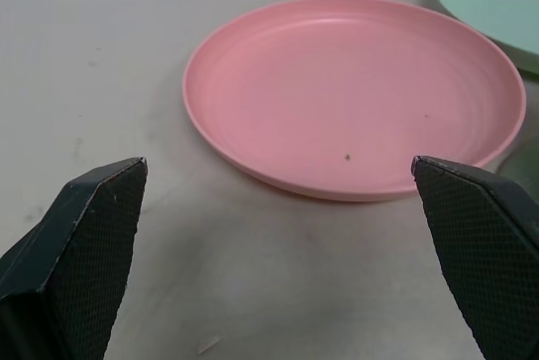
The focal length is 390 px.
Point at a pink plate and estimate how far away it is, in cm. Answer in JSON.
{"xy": [354, 94], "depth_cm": 24.4}
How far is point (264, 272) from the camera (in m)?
0.17
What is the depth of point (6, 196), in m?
0.21
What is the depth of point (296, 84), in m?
0.25
